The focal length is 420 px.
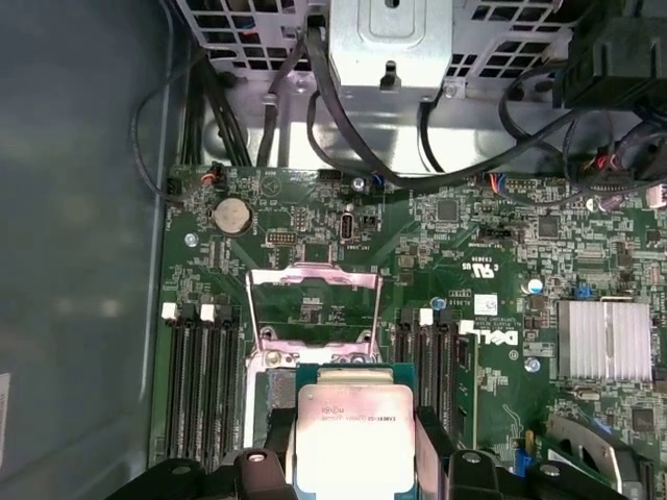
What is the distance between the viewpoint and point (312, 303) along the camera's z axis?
0.23m

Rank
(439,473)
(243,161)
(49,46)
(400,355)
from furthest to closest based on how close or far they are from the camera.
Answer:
(243,161) > (400,355) > (49,46) > (439,473)

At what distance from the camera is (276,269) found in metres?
0.24

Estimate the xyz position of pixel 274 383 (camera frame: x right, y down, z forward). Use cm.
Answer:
(-3.1, 7.1, 22.6)

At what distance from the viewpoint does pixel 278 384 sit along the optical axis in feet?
0.74

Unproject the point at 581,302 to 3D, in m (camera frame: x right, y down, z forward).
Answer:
(0.135, 0.026, 0.222)

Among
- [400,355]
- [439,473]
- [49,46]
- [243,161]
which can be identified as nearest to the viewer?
[439,473]

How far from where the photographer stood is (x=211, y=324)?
0.22m

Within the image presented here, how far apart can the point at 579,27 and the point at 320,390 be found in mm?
199

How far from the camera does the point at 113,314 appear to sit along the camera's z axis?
19.1 cm

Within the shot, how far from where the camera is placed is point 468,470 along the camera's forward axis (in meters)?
0.10

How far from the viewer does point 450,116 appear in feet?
0.84

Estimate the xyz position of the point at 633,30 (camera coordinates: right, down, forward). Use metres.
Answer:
(0.123, -0.091, 0.167)

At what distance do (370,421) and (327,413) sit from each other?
0.051 feet

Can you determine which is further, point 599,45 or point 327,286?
point 327,286

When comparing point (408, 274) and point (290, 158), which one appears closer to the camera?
point (408, 274)

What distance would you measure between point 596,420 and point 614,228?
108 millimetres

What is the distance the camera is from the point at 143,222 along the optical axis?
21.8 centimetres

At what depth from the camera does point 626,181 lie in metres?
0.23

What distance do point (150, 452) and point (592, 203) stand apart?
0.941 ft

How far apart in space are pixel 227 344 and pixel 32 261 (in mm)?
111

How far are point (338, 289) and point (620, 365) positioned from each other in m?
0.16

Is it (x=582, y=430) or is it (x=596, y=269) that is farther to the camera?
(x=596, y=269)
